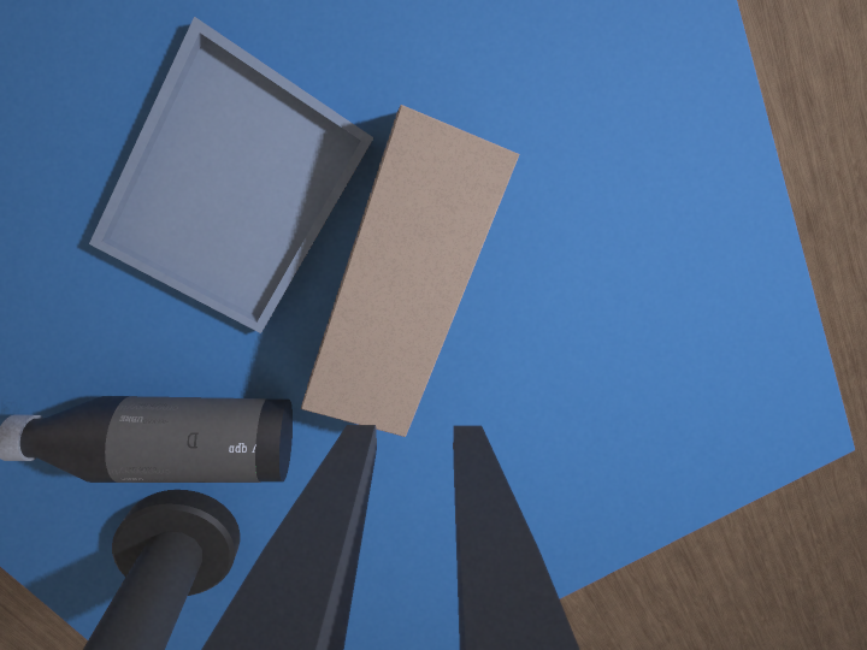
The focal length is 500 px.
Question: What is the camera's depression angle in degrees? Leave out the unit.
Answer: 70

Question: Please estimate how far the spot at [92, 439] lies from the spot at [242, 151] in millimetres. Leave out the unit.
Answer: 204

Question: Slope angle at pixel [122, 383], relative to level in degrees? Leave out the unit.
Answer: 0

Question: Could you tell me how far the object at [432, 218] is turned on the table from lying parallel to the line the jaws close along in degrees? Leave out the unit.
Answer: 69

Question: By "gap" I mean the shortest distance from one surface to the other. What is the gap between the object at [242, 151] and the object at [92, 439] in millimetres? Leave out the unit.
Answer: 47

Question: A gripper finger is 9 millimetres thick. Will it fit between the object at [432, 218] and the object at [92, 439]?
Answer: Yes.

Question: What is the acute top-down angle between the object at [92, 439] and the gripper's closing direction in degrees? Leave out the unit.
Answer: 5

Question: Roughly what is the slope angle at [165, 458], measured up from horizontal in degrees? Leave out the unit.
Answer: 7

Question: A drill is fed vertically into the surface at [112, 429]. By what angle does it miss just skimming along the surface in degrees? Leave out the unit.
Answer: 46

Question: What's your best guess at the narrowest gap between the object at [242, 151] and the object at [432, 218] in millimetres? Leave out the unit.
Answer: 9

